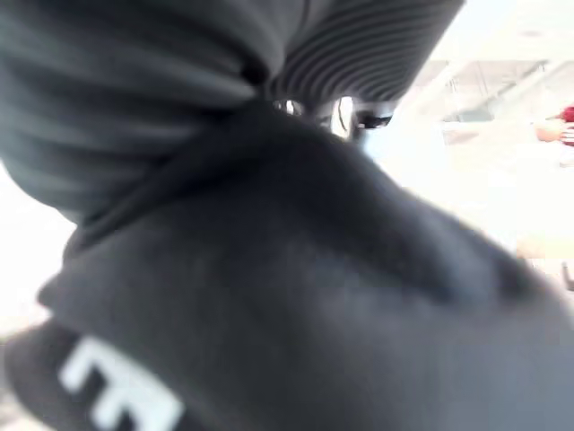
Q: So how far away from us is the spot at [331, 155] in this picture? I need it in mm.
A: Approximately 77 millimeters.
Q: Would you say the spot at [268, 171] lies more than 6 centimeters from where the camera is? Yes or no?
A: Yes
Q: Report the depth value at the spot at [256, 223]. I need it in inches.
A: About 2.7 inches from the camera.
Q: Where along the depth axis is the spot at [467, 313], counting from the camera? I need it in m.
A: The camera is 0.072 meters from the spot at [467, 313].
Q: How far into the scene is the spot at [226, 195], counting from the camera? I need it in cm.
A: About 7.1 centimeters.
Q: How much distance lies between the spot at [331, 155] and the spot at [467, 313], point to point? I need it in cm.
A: Approximately 5.3 centimeters.
